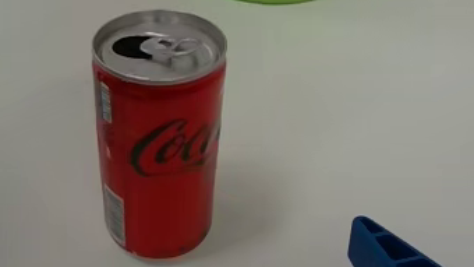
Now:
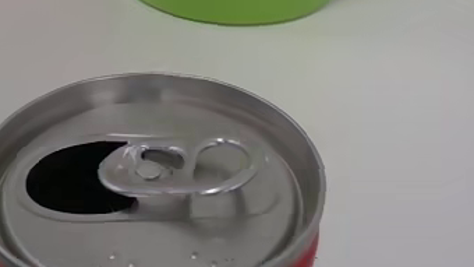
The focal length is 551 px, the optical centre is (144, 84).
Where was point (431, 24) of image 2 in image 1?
[416, 10]
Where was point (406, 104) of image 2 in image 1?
[370, 62]
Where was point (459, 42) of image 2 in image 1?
[432, 25]
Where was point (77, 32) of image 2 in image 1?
[145, 1]
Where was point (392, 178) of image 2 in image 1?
[339, 103]
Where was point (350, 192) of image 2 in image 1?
[307, 108]
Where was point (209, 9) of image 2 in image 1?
out of view
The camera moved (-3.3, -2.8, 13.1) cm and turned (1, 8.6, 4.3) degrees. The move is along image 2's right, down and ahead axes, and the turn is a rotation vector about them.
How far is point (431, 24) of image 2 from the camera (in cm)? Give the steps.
Same point in image 1: (416, 10)
Lens distortion: small
Corrected for the turn = (416, 10) rotated by (-1, -8.6, -4.3) degrees = (314, 8)
Disparity in x = 314 - 431 = -117 px
Pixels from centre = 314 - 144 = 170 px
Depth = (focal length · move right - pixels from centre · move ahead) / disparity = (551 · (-3.3) - 170 · 13.1) / (-117) = (-1818.3 - 2227) / (-117) = -4045.3 / (-117) = 34.6 cm
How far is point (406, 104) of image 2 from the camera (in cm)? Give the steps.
Same point in image 1: (370, 62)
Lens distortion: small
Corrected for the turn = (370, 62) rotated by (-1, -8.6, -4.3) degrees = (276, 59)
Disparity in x = 276 - 406 = -130 px
Pixels from centre = 276 - 144 = 132 px
Depth = (focal length · move right - pixels from centre · move ahead) / disparity = (551 · (-3.3) - 132 · 13.1) / (-130) = (-1818.3 - 1729.2) / (-130) = -3547.5 / (-130) = 27.3 cm
